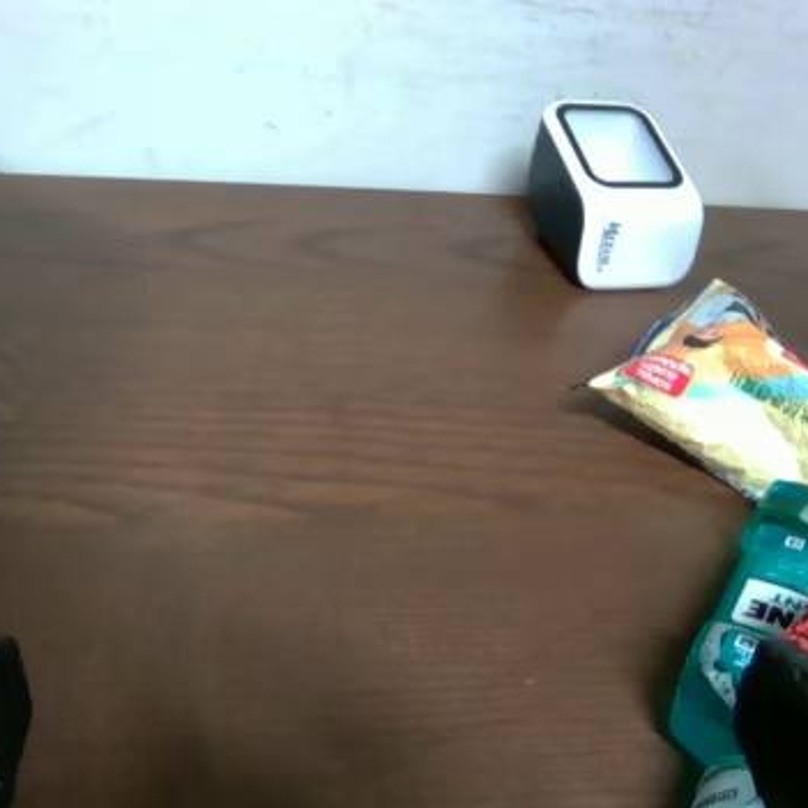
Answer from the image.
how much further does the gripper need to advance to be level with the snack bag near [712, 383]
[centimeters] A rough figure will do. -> 24 cm.
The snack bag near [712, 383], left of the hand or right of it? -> Right.
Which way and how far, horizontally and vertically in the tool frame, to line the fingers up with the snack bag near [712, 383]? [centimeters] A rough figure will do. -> Right: 15 cm and down: 6 cm.
